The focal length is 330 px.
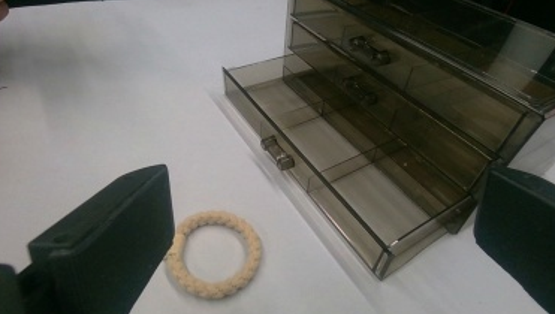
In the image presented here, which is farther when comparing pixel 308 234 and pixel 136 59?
pixel 136 59

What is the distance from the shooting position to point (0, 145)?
0.257m

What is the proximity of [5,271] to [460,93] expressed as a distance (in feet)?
0.679

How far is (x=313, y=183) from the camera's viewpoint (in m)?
0.225

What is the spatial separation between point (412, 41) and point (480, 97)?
0.188 feet

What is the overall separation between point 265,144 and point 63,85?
0.219 m

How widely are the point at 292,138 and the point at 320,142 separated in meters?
0.025

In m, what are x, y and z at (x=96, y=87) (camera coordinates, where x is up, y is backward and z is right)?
(0.068, -0.324, -0.178)

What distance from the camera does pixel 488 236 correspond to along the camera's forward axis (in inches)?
3.23

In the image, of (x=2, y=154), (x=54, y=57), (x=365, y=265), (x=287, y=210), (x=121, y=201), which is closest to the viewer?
(x=121, y=201)

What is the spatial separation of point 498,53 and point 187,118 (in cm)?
27.5

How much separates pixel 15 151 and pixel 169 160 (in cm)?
11.6

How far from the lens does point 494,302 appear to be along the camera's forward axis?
189 mm

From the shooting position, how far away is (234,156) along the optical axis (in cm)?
26.7

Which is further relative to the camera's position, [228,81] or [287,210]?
[228,81]

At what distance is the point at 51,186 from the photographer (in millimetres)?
231

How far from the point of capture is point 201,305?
177 mm

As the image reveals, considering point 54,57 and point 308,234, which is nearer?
point 308,234

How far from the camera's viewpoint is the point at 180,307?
6.93 inches

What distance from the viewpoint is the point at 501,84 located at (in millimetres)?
168

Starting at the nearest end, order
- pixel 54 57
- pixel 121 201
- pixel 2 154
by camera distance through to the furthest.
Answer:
1. pixel 121 201
2. pixel 2 154
3. pixel 54 57

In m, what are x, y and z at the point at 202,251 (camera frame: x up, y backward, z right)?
(-0.058, -0.201, -0.046)

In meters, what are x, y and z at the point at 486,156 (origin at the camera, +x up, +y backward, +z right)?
(0.000, -0.182, 0.121)
